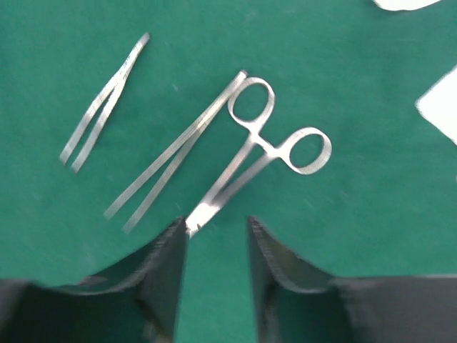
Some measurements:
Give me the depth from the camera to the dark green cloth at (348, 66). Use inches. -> 6.1 in
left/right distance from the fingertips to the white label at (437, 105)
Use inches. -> 4.9 in right
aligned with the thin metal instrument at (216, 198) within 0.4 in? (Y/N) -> N
